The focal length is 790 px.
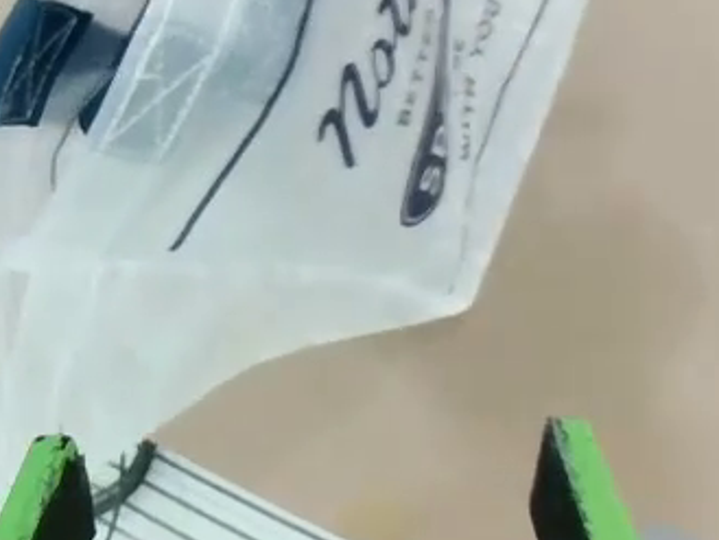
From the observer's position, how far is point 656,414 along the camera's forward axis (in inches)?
15.72

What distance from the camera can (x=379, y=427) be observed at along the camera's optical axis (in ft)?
1.425

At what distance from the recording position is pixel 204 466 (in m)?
0.455

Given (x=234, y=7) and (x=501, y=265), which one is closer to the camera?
(x=234, y=7)

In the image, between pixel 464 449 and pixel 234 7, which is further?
pixel 464 449

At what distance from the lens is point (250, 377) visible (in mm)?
448

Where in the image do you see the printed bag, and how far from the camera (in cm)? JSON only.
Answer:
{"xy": [357, 71], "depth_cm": 23.7}

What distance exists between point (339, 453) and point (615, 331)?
16.5cm

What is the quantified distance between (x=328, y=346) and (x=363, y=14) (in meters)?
0.243

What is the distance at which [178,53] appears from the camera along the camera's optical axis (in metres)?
0.180

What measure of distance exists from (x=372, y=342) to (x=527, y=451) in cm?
10.4

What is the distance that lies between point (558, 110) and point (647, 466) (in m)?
0.194

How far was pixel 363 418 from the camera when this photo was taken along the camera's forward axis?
436 mm

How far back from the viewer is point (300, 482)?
0.445m

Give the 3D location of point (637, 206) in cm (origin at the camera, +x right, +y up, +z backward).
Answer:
(14.6, 3.2, -39.8)

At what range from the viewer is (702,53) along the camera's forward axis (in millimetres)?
386

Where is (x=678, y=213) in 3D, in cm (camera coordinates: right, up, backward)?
(16.8, 2.8, -39.4)
